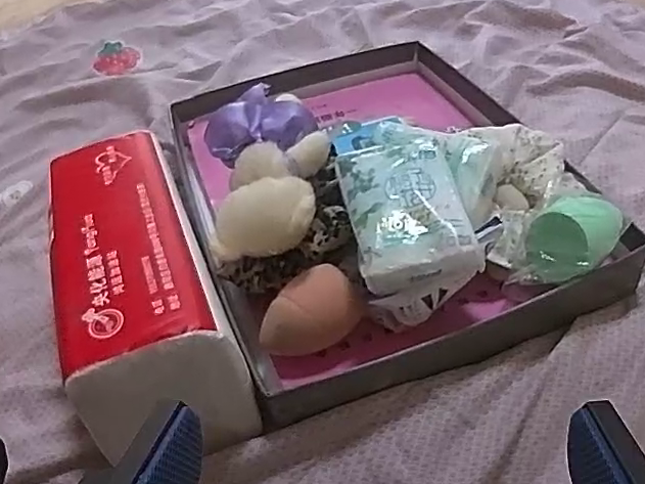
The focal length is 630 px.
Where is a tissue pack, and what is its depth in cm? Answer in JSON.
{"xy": [412, 209], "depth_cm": 29.6}
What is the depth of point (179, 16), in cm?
70.6
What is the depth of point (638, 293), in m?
0.348
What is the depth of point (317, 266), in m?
0.321
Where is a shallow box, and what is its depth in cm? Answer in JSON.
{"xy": [600, 280], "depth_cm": 33.0}
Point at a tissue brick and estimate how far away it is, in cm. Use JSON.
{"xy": [126, 250], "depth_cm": 27.9}
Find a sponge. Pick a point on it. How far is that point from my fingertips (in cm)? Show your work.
Where the fingertips would meet: pixel (395, 415), depth ≈ 12.9 cm
Sponge: pixel (312, 311), depth ≈ 30.6 cm
Ahead = object depth - fingertip depth = 30.6 - 12.9 = 17.7 cm
Right of the fingertips ≈ -3.9 cm
Down from the fingertips ≈ -0.2 cm
Distance = sqrt(ahead^2 + right^2 + down^2) = sqrt(17.7^2 + (-3.9)^2 + (-0.2)^2) = 18.1 cm
